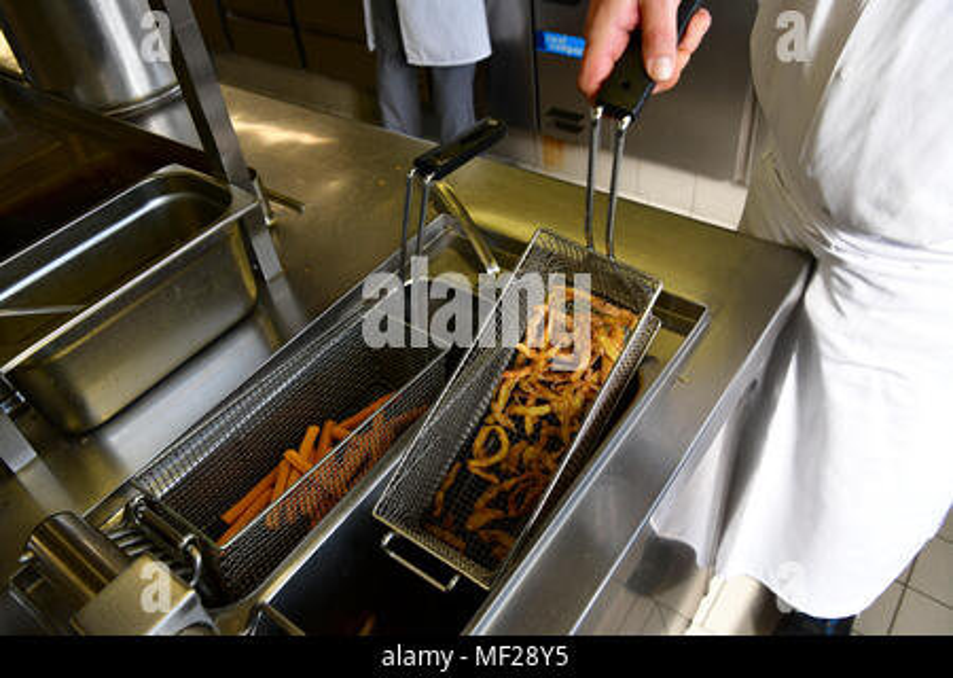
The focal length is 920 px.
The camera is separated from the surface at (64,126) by 44.5 inches.
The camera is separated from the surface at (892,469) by 36.6 inches.
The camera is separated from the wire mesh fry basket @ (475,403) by 31.2 inches.
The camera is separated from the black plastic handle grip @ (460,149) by 30.7 inches.
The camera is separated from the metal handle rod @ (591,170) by 29.7 inches.
